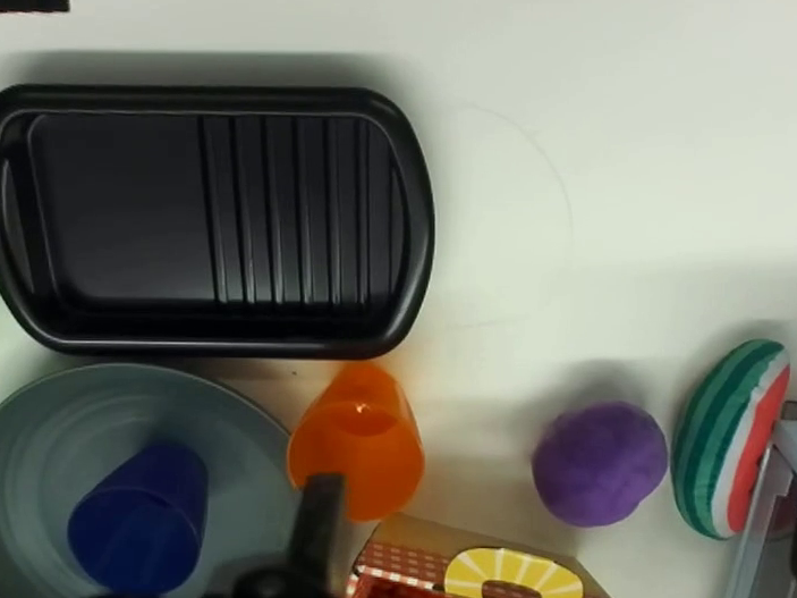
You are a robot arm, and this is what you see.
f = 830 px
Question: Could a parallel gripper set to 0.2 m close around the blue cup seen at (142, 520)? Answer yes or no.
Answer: Yes.

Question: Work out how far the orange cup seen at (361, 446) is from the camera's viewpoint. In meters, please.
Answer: 0.526 m.

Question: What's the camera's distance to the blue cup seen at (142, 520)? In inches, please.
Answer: 18.7 in.

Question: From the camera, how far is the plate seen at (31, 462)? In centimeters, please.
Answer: 55.7 cm.

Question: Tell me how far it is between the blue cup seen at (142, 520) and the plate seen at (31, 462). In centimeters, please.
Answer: 13.2 cm.

